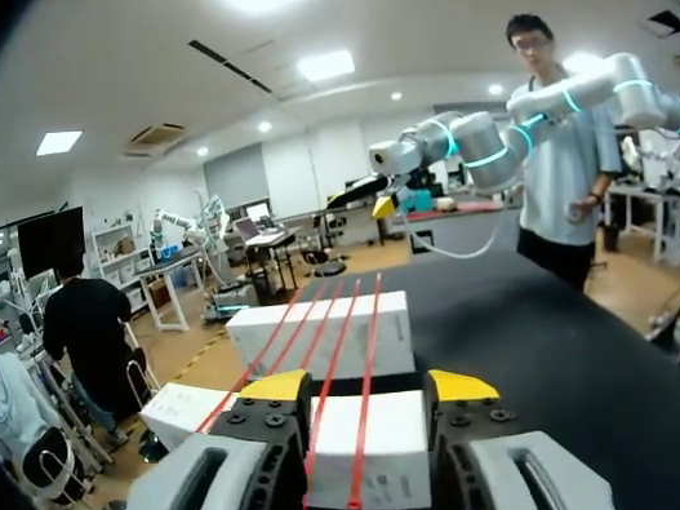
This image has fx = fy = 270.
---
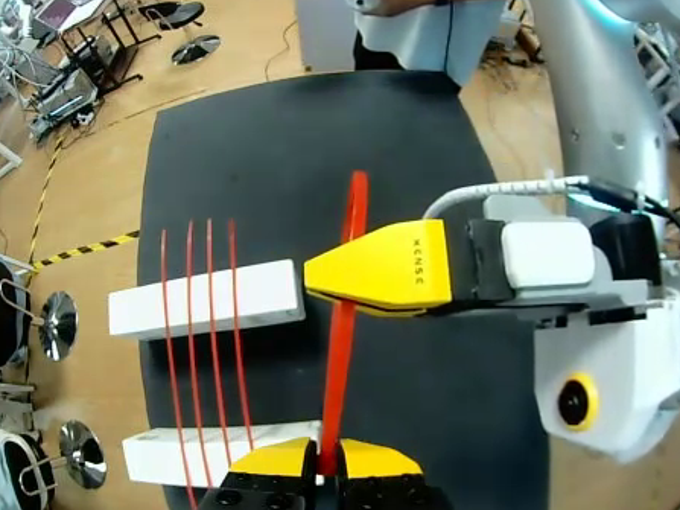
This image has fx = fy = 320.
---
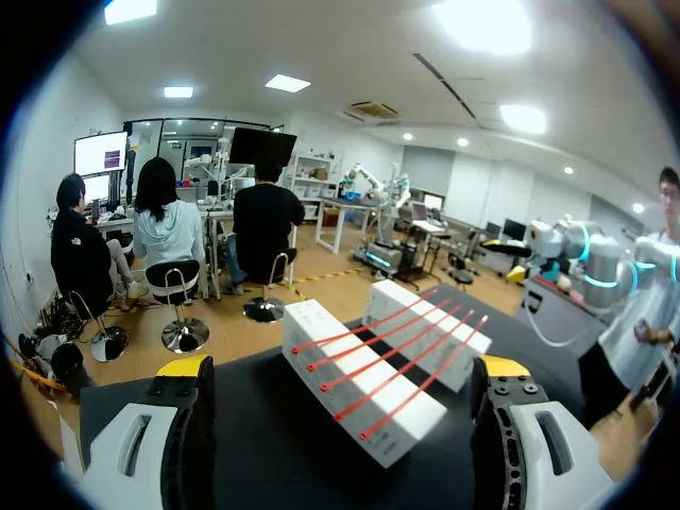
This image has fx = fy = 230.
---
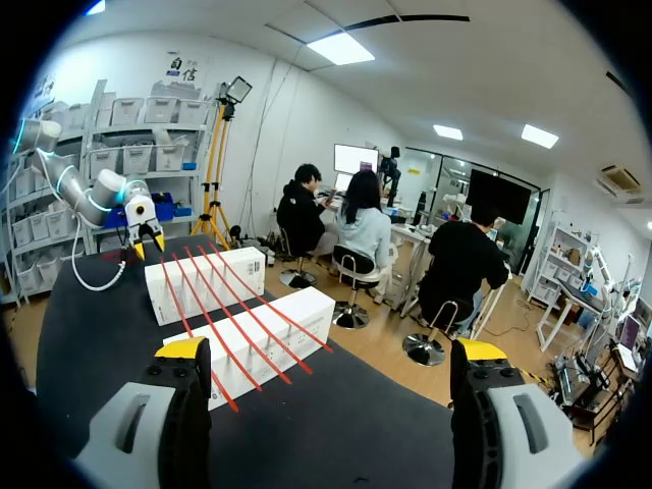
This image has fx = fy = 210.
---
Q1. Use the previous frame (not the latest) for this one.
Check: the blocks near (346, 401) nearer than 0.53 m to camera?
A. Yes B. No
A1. A

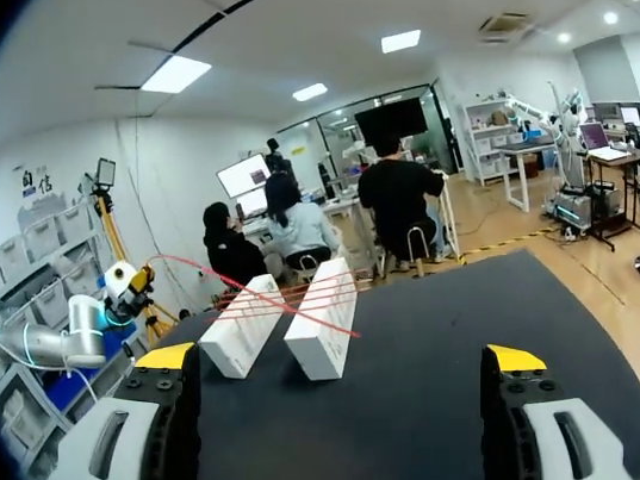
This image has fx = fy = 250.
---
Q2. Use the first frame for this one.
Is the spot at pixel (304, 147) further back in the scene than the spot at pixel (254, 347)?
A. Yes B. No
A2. A

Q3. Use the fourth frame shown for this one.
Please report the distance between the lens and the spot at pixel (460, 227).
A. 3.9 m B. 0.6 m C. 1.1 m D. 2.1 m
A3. C

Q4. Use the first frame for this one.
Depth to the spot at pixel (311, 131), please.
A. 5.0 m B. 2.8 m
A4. A

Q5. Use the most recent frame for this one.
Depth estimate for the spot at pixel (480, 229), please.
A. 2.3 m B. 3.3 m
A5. A

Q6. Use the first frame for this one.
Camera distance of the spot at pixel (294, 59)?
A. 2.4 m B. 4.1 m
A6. A

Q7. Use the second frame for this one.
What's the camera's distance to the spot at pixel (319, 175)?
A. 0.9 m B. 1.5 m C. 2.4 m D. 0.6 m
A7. D

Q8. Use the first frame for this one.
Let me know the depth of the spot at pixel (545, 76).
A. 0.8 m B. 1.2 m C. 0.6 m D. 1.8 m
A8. C

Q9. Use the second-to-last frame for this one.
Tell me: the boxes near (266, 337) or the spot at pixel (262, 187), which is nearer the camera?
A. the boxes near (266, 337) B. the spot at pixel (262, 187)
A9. A

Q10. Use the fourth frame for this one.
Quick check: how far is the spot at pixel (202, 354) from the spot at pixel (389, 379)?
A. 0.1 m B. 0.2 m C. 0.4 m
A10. C

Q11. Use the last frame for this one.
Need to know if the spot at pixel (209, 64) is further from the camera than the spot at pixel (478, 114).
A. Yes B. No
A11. B

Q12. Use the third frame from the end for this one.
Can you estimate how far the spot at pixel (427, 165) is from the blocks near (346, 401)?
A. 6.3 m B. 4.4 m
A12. A

